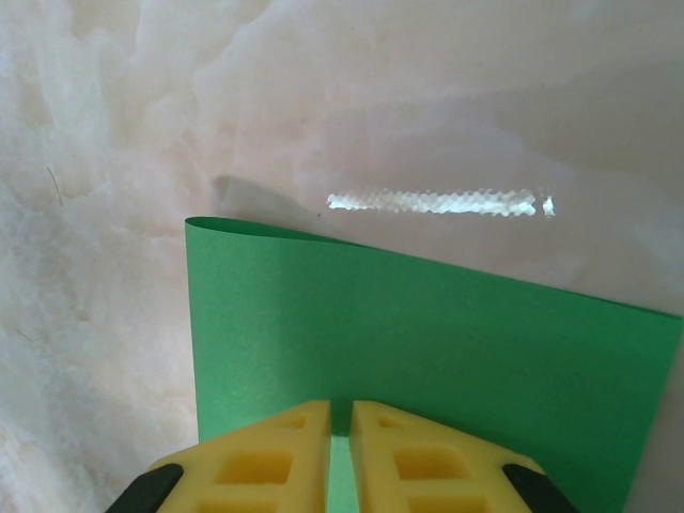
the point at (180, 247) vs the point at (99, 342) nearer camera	point at (180, 247)
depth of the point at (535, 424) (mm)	71
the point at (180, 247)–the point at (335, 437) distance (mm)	62
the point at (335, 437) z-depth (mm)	95
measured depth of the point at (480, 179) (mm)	68
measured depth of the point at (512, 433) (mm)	74
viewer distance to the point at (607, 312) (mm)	62
